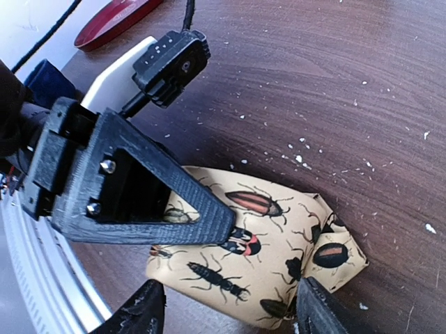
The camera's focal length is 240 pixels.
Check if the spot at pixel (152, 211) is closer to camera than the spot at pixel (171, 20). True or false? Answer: true
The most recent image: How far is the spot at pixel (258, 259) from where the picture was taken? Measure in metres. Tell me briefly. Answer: Around 0.099m.
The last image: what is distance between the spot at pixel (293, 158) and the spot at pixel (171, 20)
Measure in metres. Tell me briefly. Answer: About 0.325m apart.
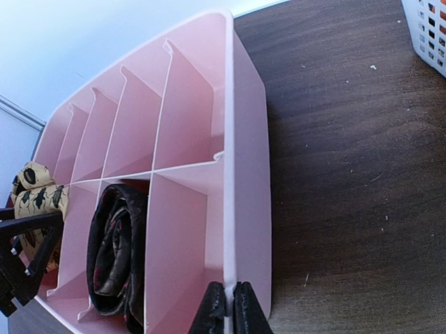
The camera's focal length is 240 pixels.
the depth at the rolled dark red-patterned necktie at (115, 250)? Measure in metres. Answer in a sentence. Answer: I'd estimate 0.139m.
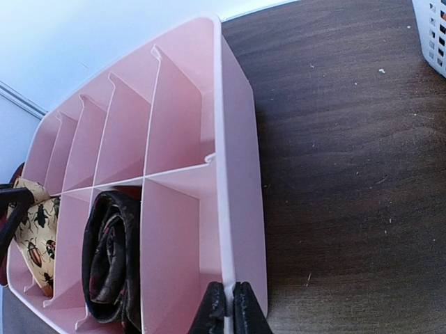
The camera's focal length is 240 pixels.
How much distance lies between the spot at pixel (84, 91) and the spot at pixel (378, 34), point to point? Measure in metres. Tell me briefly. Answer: Looks like 0.329m.
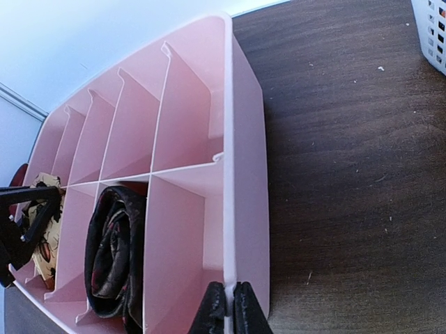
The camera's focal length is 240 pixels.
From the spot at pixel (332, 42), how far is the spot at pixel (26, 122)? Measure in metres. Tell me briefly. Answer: About 0.799m.
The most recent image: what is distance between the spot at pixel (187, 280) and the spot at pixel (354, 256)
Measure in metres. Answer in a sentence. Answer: It comes to 0.115m.
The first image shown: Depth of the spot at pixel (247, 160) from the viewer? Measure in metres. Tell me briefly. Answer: Estimated at 0.175m.
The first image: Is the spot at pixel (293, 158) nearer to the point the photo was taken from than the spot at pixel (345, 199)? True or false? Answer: false
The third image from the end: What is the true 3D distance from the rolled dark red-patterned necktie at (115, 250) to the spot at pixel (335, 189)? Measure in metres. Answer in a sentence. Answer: My estimate is 0.159m.
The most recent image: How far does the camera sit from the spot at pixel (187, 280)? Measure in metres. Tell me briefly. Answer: Roughly 0.149m.
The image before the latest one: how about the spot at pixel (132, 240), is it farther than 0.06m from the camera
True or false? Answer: true
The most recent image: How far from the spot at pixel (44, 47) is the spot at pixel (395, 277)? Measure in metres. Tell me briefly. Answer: About 0.656m.
